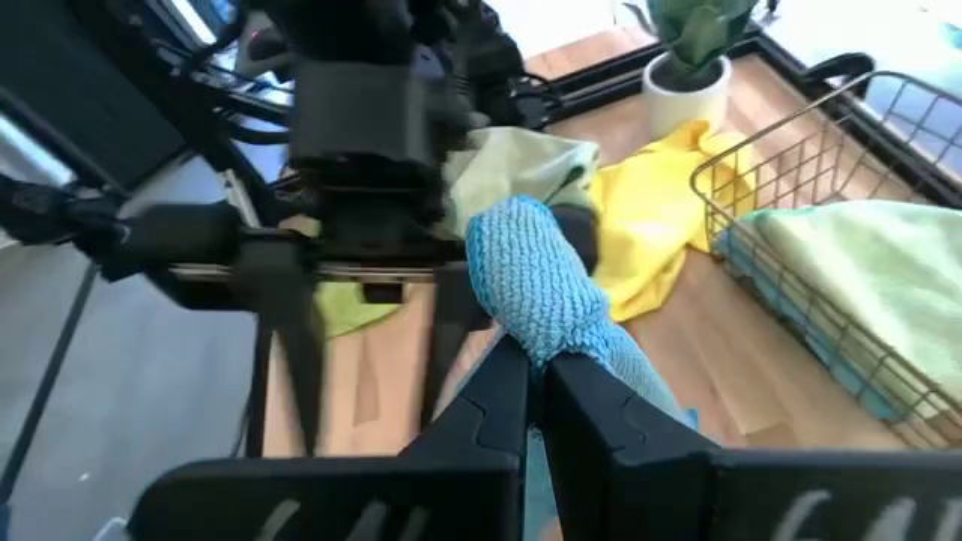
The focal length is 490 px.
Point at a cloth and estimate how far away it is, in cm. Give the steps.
Pixel: (866, 250)
Opposite edges: (839, 203), (839, 380)
Apparent size = 380 - 203 = 177 px
True size: about 15.7 cm
Depth = focal length * true size / apparent size = 490 * 15.7 / 177 = 43.5 cm
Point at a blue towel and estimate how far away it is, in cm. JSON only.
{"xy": [535, 292], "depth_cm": 10.0}
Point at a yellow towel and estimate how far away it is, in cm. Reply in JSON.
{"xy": [647, 200], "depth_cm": 54.4}
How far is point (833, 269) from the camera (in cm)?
39.2
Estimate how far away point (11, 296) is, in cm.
229.0
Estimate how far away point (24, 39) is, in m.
2.085
